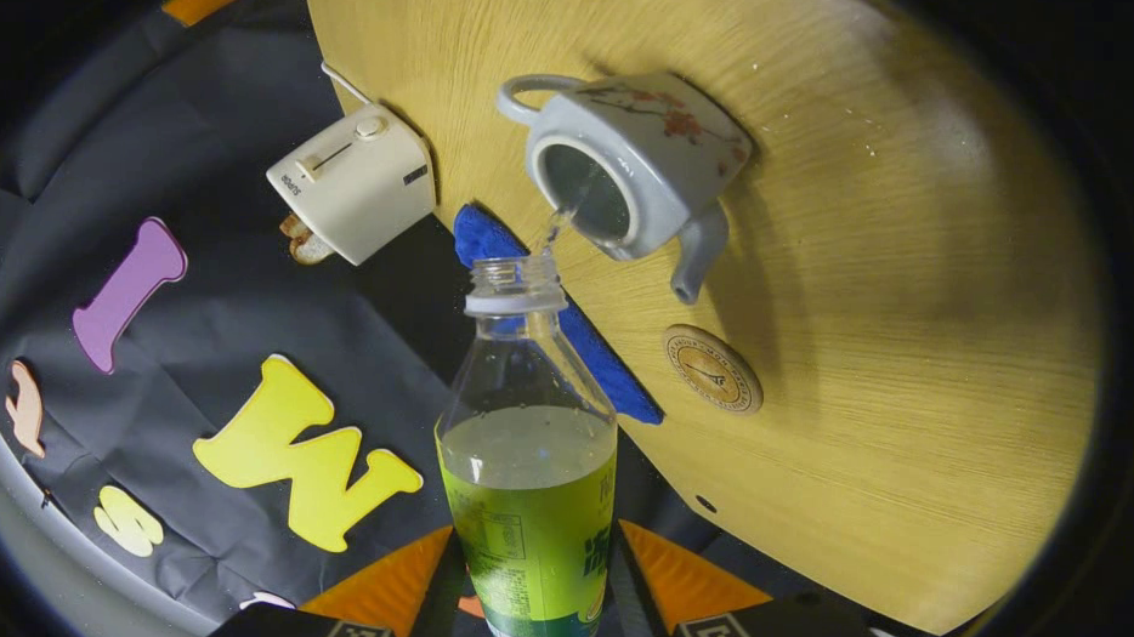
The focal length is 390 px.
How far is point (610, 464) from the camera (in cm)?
11.0
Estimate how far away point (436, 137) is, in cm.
30.0
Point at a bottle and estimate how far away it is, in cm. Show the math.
Pixel: (527, 424)
Edges: (441, 466), (614, 449)
Size in pixels = √((614 - 441)² + (466 - 449)²) = 174 px
True size ≈ 5.0 cm
Distance = focal length × true size / size in pixels = 390 × 5.0 / 174 = 11.2 cm
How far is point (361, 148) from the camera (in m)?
0.282
